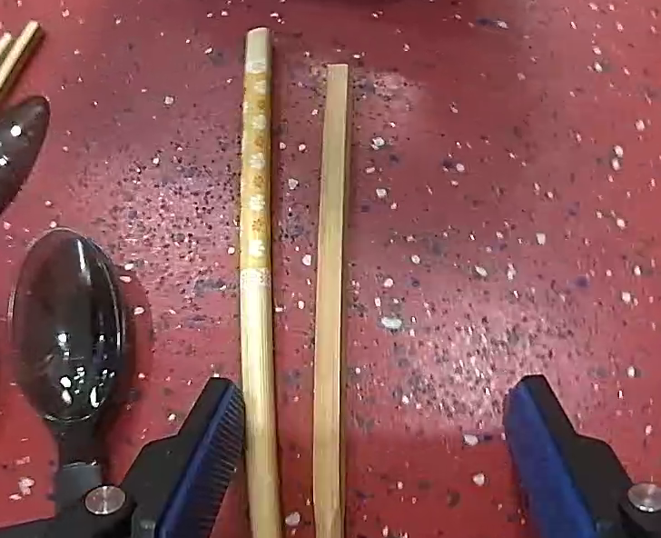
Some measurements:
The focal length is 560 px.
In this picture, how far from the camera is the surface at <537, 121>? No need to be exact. Somewhere near 0.14 m.
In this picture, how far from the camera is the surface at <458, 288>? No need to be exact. Somewhere near 0.13 m.
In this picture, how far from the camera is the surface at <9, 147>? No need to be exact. Somewhere near 0.17 m.
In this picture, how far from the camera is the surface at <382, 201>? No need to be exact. Somewhere near 0.14 m.
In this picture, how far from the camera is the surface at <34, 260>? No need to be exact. Somewhere near 0.14 m.
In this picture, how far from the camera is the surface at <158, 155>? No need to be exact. Somewhere near 0.16 m.
